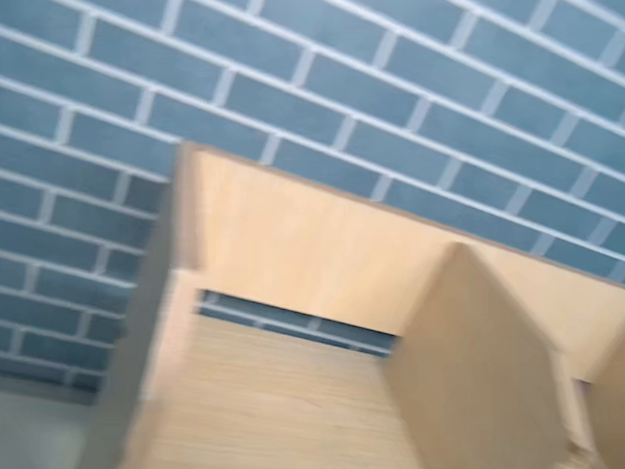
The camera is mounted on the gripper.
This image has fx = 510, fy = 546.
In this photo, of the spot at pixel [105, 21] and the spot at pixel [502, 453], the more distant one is the spot at pixel [105, 21].
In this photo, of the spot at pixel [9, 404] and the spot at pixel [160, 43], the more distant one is the spot at pixel [9, 404].
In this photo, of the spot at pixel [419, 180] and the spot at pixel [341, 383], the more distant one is the spot at pixel [419, 180].
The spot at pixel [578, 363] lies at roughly 16.6 inches from the camera.
